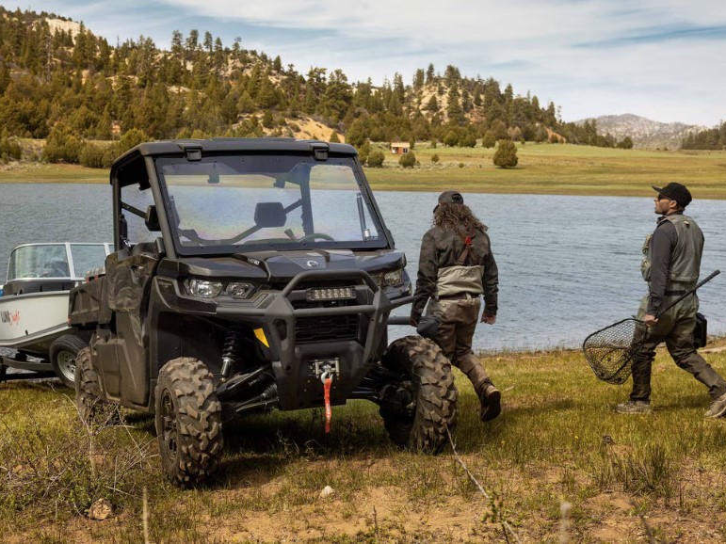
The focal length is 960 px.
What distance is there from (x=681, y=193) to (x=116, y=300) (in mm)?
5264

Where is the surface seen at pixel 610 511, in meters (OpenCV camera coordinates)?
(1.52, 1.47, 5.91)

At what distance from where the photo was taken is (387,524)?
5.75 meters

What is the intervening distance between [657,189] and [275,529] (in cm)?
566

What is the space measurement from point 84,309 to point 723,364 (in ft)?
29.8

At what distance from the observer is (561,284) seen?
30.6m

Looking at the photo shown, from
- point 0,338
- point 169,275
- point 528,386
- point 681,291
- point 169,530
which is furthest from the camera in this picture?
point 0,338

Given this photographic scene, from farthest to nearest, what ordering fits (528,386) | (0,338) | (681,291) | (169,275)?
(0,338) > (528,386) > (681,291) > (169,275)

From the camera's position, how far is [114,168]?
8.59 metres

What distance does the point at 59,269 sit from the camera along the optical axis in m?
14.9

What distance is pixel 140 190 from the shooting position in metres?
8.14

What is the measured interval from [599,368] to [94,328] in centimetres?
531

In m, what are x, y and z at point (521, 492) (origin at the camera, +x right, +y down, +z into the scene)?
(1.04, 1.45, 6.33)

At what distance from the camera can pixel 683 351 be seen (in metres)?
9.26

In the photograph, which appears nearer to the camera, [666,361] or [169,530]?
[169,530]

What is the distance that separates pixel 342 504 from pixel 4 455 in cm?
254

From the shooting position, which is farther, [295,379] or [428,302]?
[428,302]

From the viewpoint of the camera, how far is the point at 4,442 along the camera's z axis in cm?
698

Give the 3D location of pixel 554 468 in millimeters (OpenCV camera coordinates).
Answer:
(1398, 1437, 7048)

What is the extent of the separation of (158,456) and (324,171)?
2.65 metres

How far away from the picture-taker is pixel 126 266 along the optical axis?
7.80 m

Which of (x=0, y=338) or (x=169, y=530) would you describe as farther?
(x=0, y=338)

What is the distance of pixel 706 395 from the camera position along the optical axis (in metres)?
10.7
